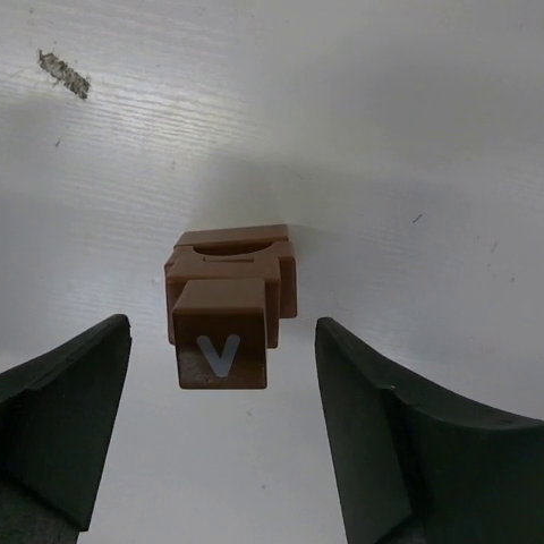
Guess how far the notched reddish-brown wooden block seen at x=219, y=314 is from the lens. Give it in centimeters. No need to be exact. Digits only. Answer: 14
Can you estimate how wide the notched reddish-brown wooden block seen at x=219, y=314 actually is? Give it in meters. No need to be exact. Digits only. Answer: 0.03
